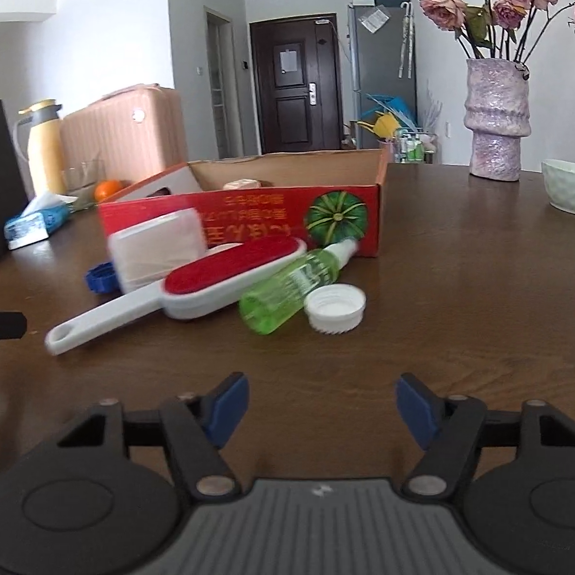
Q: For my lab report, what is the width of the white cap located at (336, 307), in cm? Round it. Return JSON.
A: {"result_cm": 4}
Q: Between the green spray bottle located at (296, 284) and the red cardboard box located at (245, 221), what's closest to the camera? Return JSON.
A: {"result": "green spray bottle"}
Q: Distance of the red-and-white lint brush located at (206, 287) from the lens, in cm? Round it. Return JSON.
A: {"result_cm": 25}
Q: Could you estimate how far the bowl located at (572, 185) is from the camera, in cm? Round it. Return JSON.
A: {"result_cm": 41}
